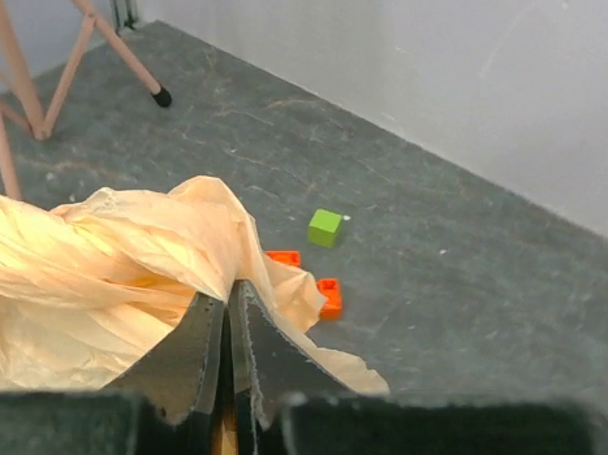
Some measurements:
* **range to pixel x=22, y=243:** 6.1 in
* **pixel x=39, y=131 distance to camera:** 23.8 in
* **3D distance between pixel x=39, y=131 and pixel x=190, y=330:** 23.1 in
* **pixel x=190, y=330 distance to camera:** 4.1 in
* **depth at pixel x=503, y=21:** 21.1 in
